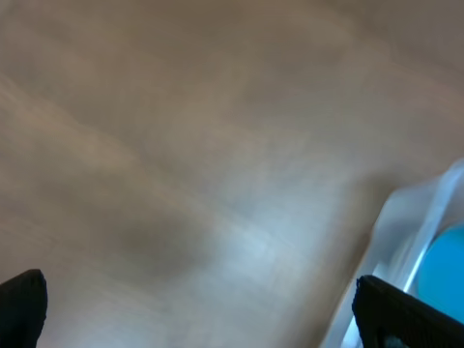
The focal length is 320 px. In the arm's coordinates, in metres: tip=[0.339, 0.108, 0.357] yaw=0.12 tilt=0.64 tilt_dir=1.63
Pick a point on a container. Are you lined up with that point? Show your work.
Container: at (463, 196)
Going straight down, the gripper lands at: (189, 243)
Gap right in the picture ~ 0.328 m
Gap up in the picture ~ 0.061 m
Picture right, in the arm's axes = (cos(yaw), sin(yaw)) = (cos(0.12), sin(0.12)) = (0.993, 0.120)
Picture up, in the arm's axes = (-sin(yaw), cos(yaw)) = (-0.120, 0.993)
Move = gap right * picture right + gap up * picture up = 0.328 * (0.993, 0.120) + 0.061 * (-0.120, 0.993) = (0.318, 0.100) m
Target = tip + move = (0.339, 0.108) + (0.318, 0.100) = (0.657, 0.208) m
Distance to move = sqrt(0.318**2 + 0.100**2) = 0.333 m
Lined up (within 0.02 m)? 0.333 >= 0.02, so no
